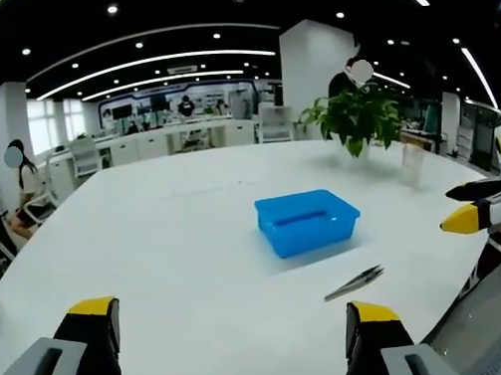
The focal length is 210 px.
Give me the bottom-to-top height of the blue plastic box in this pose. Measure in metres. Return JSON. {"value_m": 0.052}
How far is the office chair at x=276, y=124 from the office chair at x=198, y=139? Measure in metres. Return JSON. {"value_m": 2.276}
